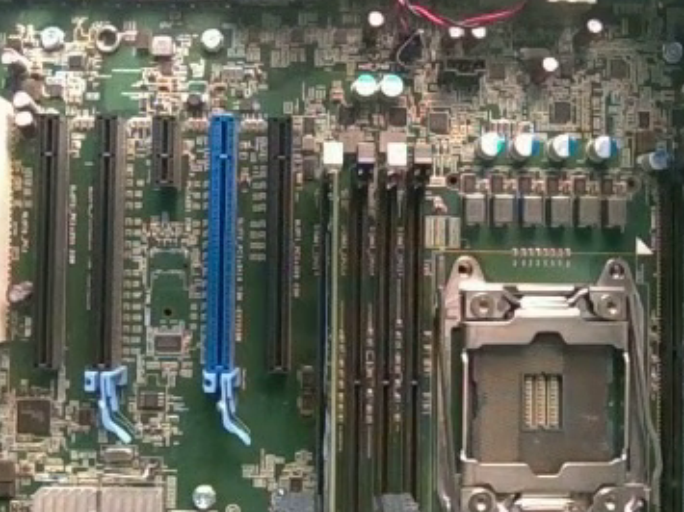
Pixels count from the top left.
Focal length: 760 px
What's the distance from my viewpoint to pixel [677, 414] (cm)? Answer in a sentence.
The photo places pixel [677, 414] at a depth of 28.0cm.

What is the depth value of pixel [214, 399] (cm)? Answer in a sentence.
The camera depth at pixel [214, 399] is 27.3cm.

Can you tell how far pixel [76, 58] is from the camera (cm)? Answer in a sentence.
The distance between the lens and pixel [76, 58] is 26.9cm.

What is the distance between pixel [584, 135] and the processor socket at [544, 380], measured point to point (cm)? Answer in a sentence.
Pixel [584, 135] and the processor socket at [544, 380] are 9.1cm apart.

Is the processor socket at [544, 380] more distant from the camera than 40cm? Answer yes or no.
No.

